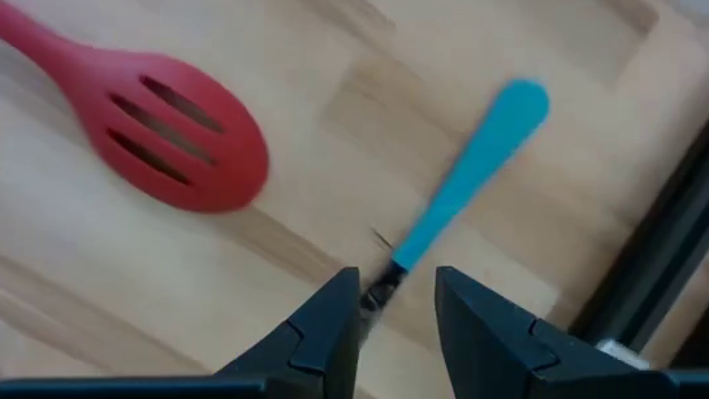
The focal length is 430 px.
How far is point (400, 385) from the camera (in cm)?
19.3
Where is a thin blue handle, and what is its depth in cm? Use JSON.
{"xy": [519, 108], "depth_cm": 18.6}
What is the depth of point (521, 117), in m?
0.187
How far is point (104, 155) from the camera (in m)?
0.171
